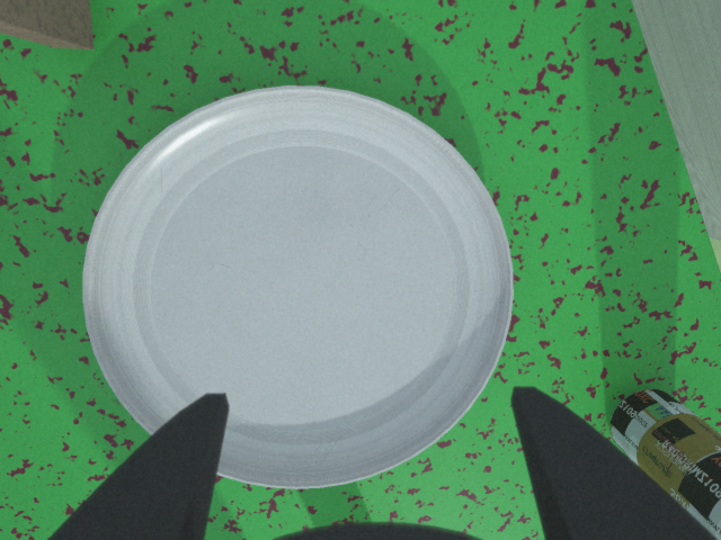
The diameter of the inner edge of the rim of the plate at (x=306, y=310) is 254 millimetres.
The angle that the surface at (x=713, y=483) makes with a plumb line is 0 degrees.
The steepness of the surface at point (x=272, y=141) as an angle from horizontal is 18 degrees.
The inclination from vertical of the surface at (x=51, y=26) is 0 degrees.
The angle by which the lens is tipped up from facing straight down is 18 degrees.
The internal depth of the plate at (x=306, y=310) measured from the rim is 20 millimetres.
